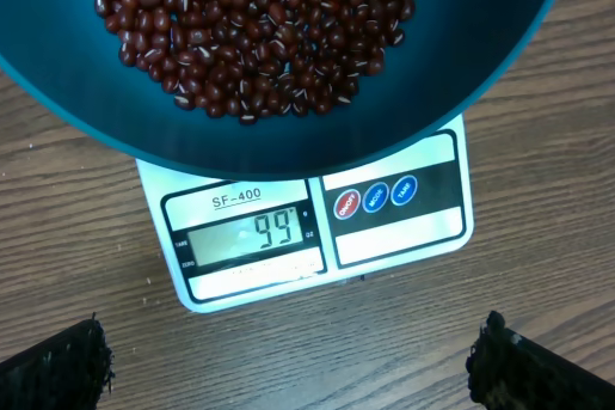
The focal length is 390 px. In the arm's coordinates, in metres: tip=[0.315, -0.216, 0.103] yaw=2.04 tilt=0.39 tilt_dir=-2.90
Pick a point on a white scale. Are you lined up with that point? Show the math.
White scale: at (264, 239)
Where the gripper would land: (279, 261)
Error right in the image ≈ -0.008 m
Error up in the image ≈ 0.012 m
Image right, in the arm's axes = (cos(yaw), sin(yaw)) = (cos(2.04), sin(2.04)) = (-0.452, 0.892)
Image up, in the arm's axes = (-sin(yaw), cos(yaw)) = (-0.892, -0.452)
Move = error right × image right + error up × image up = -0.008 × (-0.452, 0.892) + 0.012 × (-0.892, -0.452) = (-0.007, -0.013) m
Target = tip + move = (0.315, -0.216) + (-0.007, -0.013) = (0.308, -0.229) m
Length of the move = √((-0.007)² + (-0.013)²) = 0.015 m
Lined up (within 0.02 m)? 0.015 < 0.02, so yes
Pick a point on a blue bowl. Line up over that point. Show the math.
Blue bowl: at (38, 30)
Where the gripper would land: (279, 261)
Error right in the image ≈ -0.073 m
Error up in the image ≈ 0.083 m
Image right, in the arm's axes = (cos(yaw), sin(yaw)) = (cos(2.04), sin(2.04)) = (-0.452, 0.892)
Image up, in the arm's axes = (-sin(yaw), cos(yaw)) = (-0.892, -0.452)
Move = error right × image right + error up × image up = -0.073 × (-0.452, 0.892) + 0.083 × (-0.892, -0.452) = (-0.041, -0.103) m
Target = tip + move = (0.315, -0.216) + (-0.041, -0.103) = (0.274, -0.319) m
Length of the move = √((-0.041)² + (-0.103)²) = 0.111 m
Lined up to begin with (within 0.02 m)? 0.111 ≥ 0.02, so no
